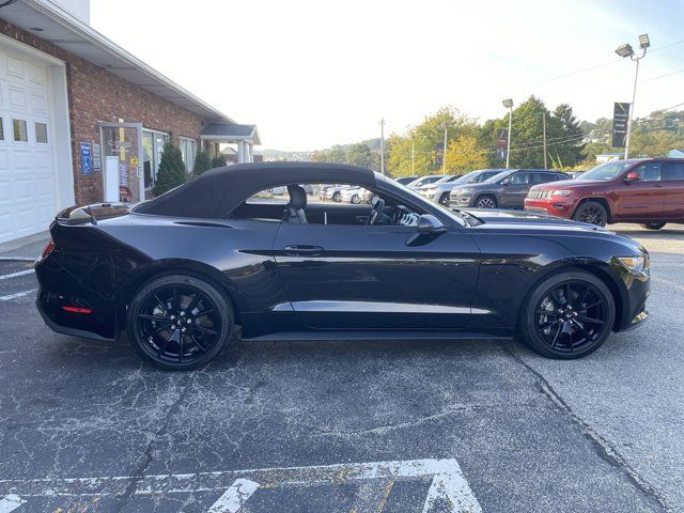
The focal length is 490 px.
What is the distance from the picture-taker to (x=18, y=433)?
2744 millimetres

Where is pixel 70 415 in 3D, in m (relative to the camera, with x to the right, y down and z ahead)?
(-1.63, 0.95, 2.95)

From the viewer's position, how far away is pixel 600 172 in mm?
11086

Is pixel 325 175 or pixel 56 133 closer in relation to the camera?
pixel 325 175

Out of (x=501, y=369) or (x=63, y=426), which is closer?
(x=63, y=426)

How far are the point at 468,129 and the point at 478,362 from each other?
74883 millimetres

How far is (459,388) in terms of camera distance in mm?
3322

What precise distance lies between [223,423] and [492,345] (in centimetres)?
234

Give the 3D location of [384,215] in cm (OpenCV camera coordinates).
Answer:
(34, -34, 403)

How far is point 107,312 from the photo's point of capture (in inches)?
138

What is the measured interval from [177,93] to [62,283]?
13.9 m

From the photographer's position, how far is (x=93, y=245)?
137 inches

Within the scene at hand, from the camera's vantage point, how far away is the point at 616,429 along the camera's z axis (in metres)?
2.82

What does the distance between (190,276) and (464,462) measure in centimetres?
216

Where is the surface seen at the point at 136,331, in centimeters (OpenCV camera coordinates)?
(-145, 53, 349)

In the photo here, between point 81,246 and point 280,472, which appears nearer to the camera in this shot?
point 280,472

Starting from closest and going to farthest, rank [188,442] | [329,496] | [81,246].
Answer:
1. [329,496]
2. [188,442]
3. [81,246]

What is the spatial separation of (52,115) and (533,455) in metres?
11.0

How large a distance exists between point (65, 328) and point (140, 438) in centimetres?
133

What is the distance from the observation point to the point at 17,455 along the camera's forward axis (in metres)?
2.54

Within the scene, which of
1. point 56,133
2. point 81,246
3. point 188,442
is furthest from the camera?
point 56,133

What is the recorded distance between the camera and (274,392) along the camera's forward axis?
3.27 meters

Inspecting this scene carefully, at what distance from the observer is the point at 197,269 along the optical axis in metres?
3.48
